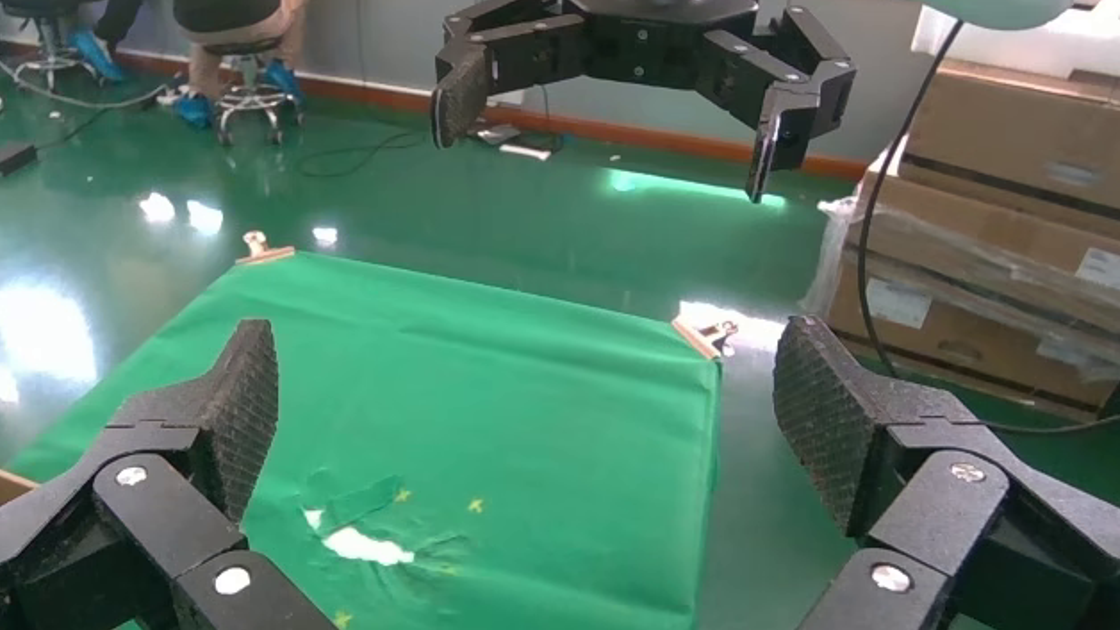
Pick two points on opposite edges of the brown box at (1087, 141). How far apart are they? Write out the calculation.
Actual size ≈ 30.7 cm
Opposite edges: (1065, 222), (1105, 80)
Size in pixels = √((1105 - 1065)² + (222 - 80)²) = 148 px
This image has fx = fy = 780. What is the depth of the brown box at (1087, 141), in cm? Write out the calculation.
Depth = focal length × actual size / size in pixels = 780 × 30.7 / 148 = 161.8 cm
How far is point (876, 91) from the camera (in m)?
2.83
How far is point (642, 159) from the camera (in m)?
3.22
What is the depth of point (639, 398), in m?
0.77
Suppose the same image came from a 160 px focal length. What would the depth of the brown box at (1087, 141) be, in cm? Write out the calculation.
Depth = focal length × actual size / size in pixels = 160 × 30.7 / 148 = 33.2 cm
